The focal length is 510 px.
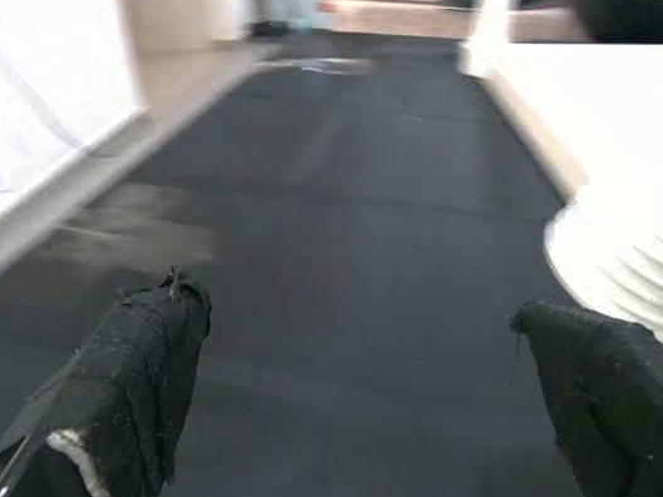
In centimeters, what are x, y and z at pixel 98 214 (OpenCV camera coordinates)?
(-18.0, -2.6, 39.3)

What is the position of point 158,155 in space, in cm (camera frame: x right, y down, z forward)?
(-16.1, -8.6, 47.3)

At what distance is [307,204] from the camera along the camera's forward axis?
40.1cm

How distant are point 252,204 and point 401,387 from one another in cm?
20.4

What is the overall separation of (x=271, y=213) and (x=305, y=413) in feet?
0.600

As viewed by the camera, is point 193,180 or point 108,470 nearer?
point 108,470

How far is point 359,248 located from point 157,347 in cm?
28.2

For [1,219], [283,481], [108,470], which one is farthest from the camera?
[1,219]

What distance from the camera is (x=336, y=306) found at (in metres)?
0.307

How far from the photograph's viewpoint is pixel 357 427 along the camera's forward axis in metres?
0.242

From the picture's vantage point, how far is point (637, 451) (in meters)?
0.069

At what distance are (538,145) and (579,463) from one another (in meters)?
0.404

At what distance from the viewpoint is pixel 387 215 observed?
38.2cm

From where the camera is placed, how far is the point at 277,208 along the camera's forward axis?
0.397 metres

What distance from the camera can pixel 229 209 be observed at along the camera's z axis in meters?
0.399

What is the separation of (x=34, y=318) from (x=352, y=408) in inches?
7.80

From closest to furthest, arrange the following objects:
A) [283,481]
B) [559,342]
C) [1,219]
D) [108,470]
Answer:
[108,470]
[559,342]
[283,481]
[1,219]

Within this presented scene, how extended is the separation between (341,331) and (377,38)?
674mm

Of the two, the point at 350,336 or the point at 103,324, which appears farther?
the point at 350,336

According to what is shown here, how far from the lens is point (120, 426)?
0.065m

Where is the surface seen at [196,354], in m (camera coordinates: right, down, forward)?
(-0.025, 0.019, 0.092)

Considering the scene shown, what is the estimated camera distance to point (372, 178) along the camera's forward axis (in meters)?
0.429

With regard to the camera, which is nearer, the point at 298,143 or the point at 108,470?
the point at 108,470
